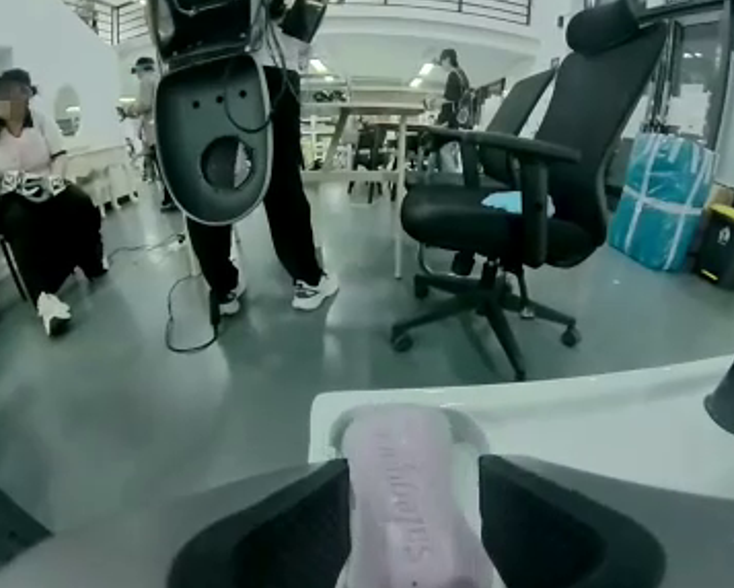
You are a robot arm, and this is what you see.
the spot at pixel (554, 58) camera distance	3.40 metres.
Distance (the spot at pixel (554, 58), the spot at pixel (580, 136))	4.59 metres.
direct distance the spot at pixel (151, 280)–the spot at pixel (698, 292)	3.03 metres.
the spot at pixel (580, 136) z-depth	0.65 metres.
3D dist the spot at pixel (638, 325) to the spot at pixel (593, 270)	0.58 metres.
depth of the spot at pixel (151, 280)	1.41 metres.
